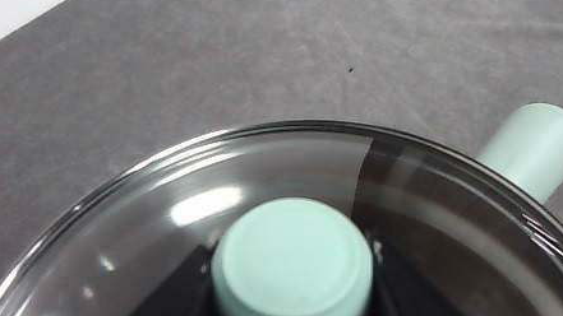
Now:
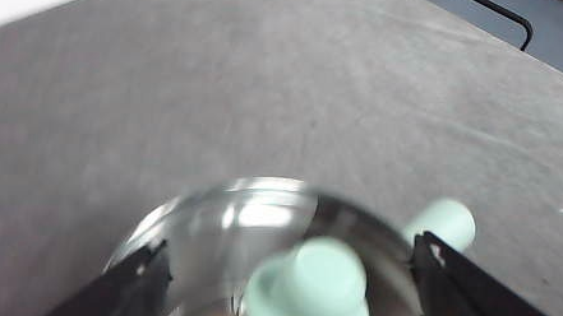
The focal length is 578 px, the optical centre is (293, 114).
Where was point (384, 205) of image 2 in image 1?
[461, 141]
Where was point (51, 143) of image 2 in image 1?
[46, 165]
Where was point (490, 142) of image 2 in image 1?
out of view
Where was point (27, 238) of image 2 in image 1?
hidden
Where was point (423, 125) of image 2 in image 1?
[490, 35]
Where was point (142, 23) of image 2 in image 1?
[136, 10]
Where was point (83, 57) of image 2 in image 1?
[74, 63]
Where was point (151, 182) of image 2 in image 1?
hidden
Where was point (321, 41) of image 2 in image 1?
out of view
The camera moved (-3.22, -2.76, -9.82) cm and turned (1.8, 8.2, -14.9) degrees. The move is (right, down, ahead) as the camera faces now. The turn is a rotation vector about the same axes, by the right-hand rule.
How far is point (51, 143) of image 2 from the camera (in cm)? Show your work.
In image 1: (46, 165)
Lens distortion: small
Corrected for the turn = (46, 165) rotated by (-1.8, -8.2, 14.9) degrees = (-66, 106)
Shift in x = -66 − 51 = -117 px
Pixels from centre = -66 − 293 = -359 px
Depth = (focal length × move right − pixels from centre × move ahead) / shift = (578 × (-3.22) − (-359) × (-9.82)) / (-117) = (-1861.16 − 3525.38) / (-117) = -5386.54 / (-117) = 46.0 cm
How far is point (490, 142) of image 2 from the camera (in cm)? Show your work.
In image 1: out of view, so can't triangulate
Depth by eye ≈ 61.6 cm
